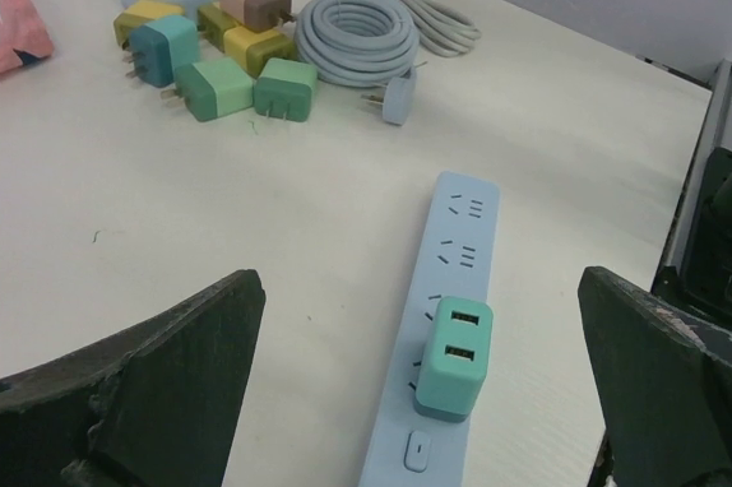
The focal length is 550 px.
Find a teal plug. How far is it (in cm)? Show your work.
Pixel: (458, 342)
Edges: (441, 418), (470, 301)
Apparent span = √((470 - 441)² + (418 - 301)²) = 121 px
Actual span ≈ 5.5 cm
Distance from the camera = focal length × actual span / apparent span = 550 × 5.5 / 121 = 25.0 cm
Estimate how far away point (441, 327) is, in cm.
23.9
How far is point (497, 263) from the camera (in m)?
0.368
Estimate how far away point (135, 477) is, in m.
0.084
